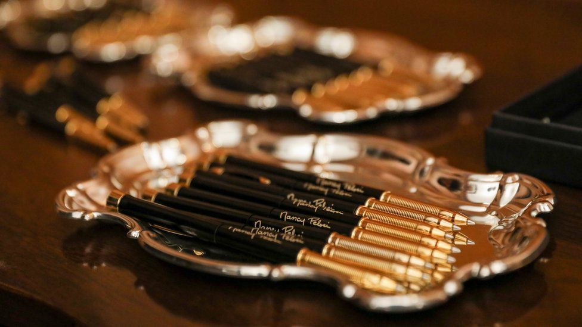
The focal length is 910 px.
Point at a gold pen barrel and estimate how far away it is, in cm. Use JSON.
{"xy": [351, 273], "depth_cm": 36.9}
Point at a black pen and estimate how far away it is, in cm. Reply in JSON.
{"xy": [254, 240], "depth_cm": 39.1}
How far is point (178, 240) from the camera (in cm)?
41.1
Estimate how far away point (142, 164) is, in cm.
48.8
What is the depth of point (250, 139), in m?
0.51
